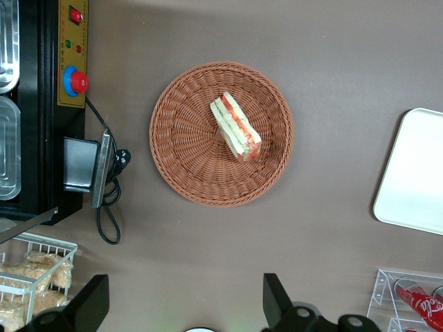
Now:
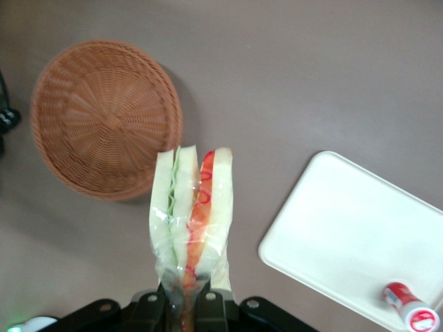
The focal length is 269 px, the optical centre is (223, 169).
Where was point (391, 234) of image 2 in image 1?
out of view
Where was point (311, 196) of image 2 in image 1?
[406, 151]
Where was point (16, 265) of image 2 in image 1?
[154, 290]
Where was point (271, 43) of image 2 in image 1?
[343, 29]
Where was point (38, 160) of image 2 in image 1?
[153, 189]
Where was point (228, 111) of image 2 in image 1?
[318, 98]
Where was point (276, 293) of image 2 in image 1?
[395, 245]
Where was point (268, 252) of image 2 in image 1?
[381, 212]
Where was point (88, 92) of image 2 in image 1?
[192, 114]
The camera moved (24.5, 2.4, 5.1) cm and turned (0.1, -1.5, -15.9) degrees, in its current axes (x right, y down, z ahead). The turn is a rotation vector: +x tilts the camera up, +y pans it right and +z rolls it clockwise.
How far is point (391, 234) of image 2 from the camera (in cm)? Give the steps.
Same point in image 1: out of view, so can't triangulate
Estimated depth ≈ 52.9 cm
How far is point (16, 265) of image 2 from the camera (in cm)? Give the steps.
Same point in image 1: (154, 290)
Lens distortion: small
With the camera's turn undone = (154, 290) rotated by (-0.1, 1.5, 15.9) degrees = (131, 267)
Disparity in x = 131 − 16 = 115 px
Pixels from centre = 131 − 223 = -92 px
Depth = (focal length × move right − pixels from centre × move ahead) / disparity = (269 × 24.5 − (-92) × 5.1) / 115 = (6590.5 − (-469.2)) / 115 = 7059.7 / 115 = 61.4 cm
